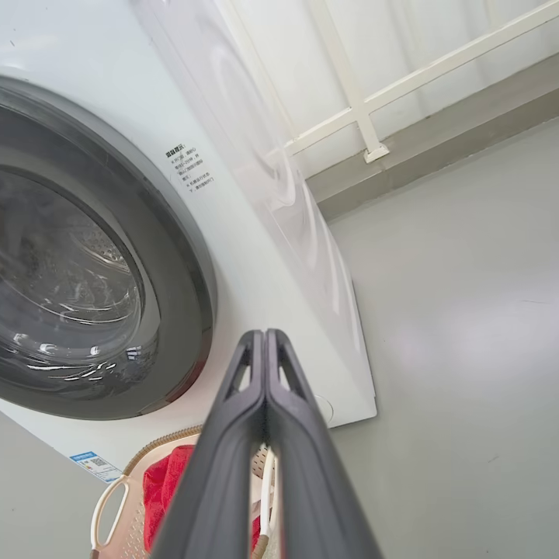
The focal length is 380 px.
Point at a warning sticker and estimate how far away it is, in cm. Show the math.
Pixel: (185, 157)
Edge pixels: (177, 145), (203, 187)
Span in pixels = √((203 − 177)² + (187 − 145)²) = 49 px
True span ≈ 4.8 cm
Depth = focal length × true span / span in pixels = 380 × 4.8 / 49 = 37.2 cm
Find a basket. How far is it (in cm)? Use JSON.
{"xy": [130, 526], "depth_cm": 57.2}
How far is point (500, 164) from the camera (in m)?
1.019
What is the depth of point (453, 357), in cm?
62.0
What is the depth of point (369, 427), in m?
0.597
